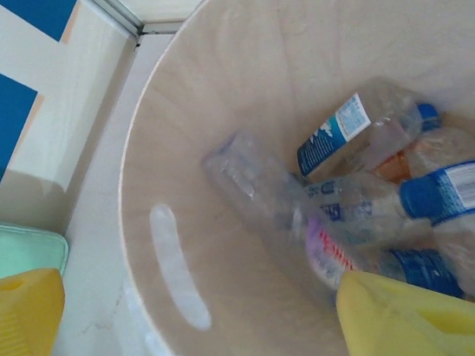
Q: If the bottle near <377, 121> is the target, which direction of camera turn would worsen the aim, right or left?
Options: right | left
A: left
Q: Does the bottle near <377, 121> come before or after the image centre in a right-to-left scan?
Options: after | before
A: before
